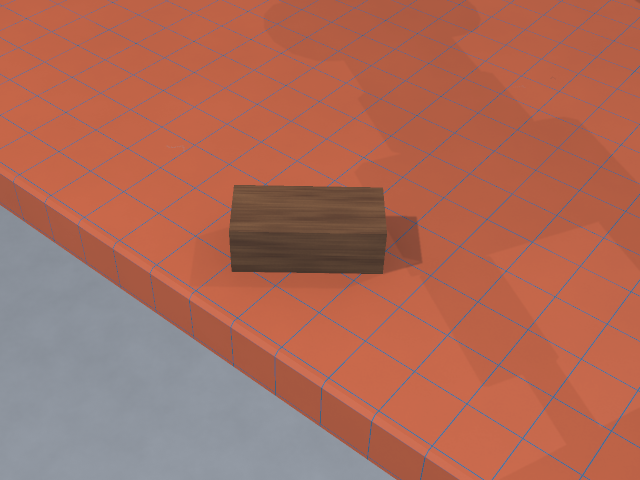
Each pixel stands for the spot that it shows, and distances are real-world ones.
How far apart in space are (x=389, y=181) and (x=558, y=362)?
12.5 cm

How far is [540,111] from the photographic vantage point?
0.46 meters

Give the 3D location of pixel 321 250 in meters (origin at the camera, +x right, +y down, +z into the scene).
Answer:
(0.001, 0.004, 0.361)

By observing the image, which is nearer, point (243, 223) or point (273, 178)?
point (243, 223)

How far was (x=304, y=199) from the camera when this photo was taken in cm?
36.9

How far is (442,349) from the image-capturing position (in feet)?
1.12

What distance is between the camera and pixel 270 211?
1.190ft

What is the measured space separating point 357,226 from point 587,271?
105 millimetres

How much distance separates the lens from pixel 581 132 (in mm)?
449

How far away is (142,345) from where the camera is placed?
4.233 feet

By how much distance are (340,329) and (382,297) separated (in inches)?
1.00

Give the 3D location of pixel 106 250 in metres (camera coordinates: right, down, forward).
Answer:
(-0.096, 0.005, 0.386)

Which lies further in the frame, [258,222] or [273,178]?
[273,178]

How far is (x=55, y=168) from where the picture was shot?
0.42 metres

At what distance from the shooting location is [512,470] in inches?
11.90

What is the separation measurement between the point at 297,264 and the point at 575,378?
122mm

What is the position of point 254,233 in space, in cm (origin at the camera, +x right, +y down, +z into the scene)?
(-2.7, -0.3, 35.4)

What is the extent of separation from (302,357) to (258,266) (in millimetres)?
50

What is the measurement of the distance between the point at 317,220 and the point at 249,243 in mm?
30

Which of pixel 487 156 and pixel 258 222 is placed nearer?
pixel 258 222

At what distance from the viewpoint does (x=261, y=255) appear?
363 mm
